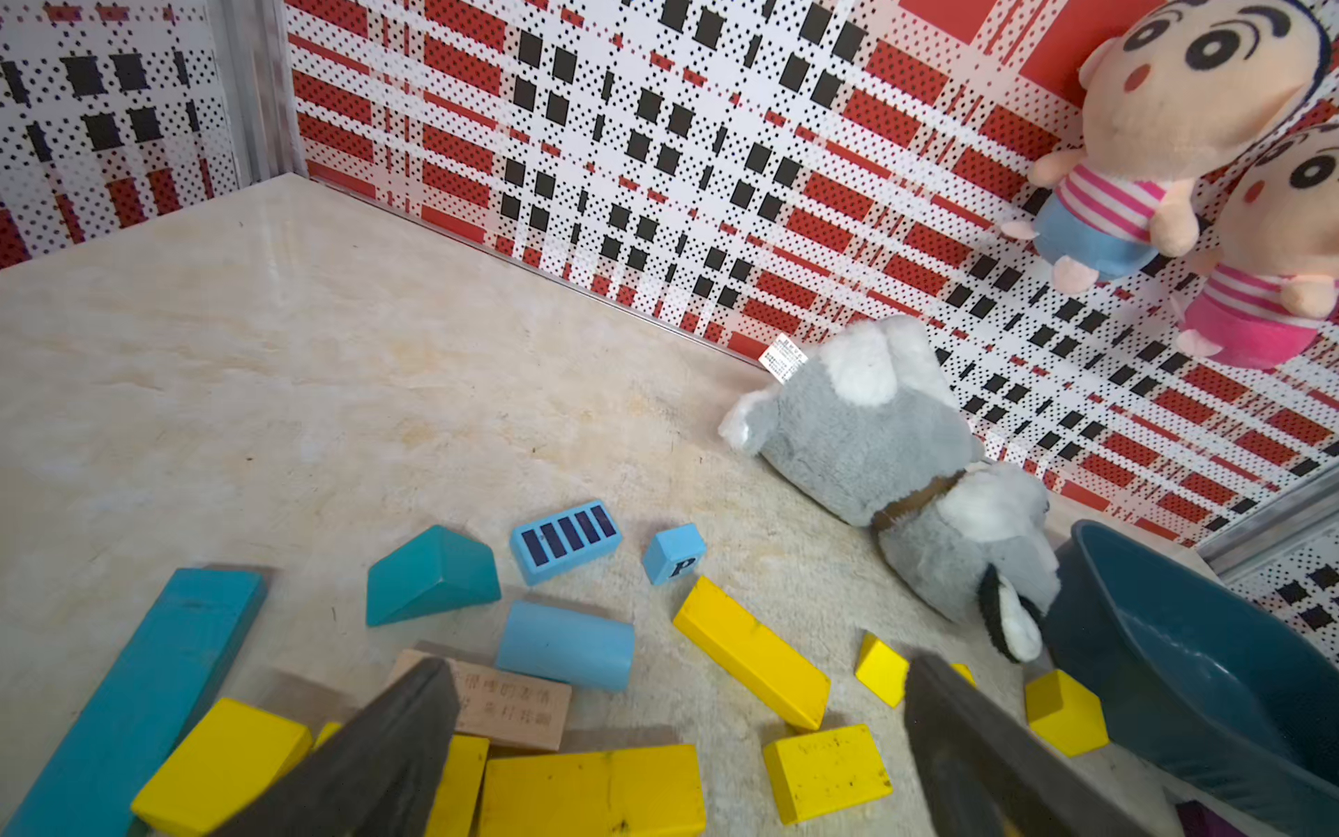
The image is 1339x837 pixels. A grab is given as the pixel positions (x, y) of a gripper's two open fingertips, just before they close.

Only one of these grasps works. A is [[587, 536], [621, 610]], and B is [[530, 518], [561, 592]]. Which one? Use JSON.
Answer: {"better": "B", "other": "finger_hits_object"}

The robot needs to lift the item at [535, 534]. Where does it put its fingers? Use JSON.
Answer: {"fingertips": [[546, 510], [584, 585]]}

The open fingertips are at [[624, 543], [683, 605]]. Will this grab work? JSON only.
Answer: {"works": true}

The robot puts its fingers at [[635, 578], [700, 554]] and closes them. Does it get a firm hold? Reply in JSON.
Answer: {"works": true}

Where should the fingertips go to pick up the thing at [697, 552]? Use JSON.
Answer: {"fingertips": [[647, 520], [704, 606]]}

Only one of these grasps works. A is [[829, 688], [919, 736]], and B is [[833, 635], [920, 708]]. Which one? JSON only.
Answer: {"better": "B", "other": "misses"}

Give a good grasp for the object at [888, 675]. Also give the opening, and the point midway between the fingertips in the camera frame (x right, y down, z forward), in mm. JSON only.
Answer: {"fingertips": [[847, 638], [908, 689]], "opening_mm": 44, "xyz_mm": [127, 148, 298]}

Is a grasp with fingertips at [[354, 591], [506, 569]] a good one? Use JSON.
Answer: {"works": false, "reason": "slips"}

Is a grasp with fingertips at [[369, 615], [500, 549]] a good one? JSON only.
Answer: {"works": false, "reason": "slips"}

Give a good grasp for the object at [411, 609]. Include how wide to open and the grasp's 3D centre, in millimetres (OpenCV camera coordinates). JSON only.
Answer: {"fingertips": [[434, 651], [436, 520]], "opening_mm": 67, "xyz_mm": [-119, 77, 233]}

